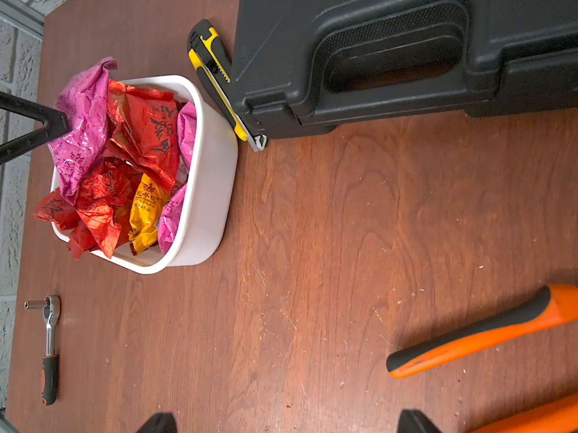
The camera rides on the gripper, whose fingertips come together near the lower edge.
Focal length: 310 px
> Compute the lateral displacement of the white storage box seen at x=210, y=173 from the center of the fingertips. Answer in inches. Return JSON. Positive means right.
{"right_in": -2.7}
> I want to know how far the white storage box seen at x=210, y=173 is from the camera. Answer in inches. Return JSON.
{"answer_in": 10.2}
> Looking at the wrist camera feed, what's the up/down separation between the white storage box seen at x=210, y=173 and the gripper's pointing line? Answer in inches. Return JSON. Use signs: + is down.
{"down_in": -1.2}
